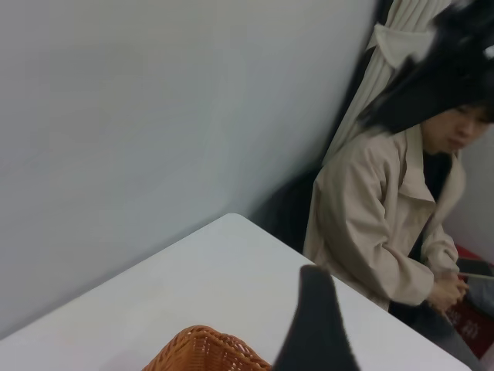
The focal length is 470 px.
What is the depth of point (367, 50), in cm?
114.5
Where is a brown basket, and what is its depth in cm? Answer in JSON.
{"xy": [199, 348], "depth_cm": 55.6}
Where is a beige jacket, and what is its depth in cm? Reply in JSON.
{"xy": [373, 205], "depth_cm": 103.5}
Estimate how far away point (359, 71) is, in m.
1.169
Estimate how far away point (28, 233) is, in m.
0.596
